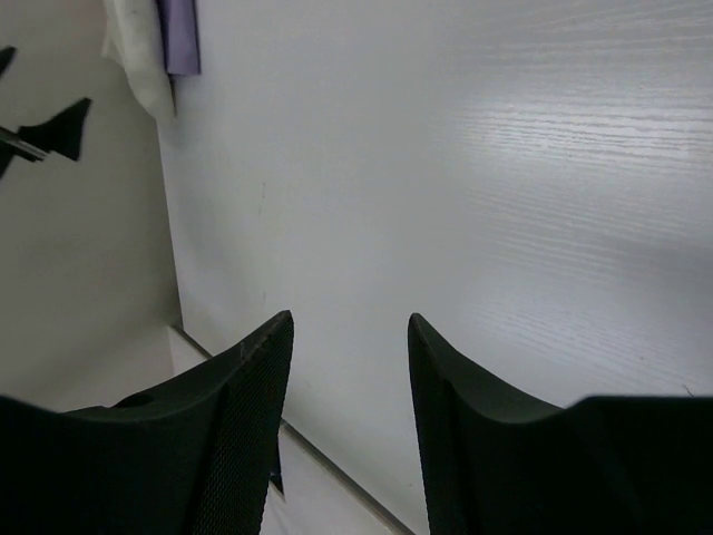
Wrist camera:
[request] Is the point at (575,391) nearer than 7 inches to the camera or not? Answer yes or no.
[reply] No
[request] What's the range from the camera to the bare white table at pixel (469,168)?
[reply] ~11.3 inches
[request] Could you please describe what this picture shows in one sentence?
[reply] Two black gripper fingers are seen above a mostly empty white table with a wood-grain texture, with purple and white fabric near the top left and a dark, blurry object at the left edge.
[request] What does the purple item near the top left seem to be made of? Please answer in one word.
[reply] Fabric
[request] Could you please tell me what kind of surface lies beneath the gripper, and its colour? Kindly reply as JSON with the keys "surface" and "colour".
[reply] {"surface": "table", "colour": "white"}
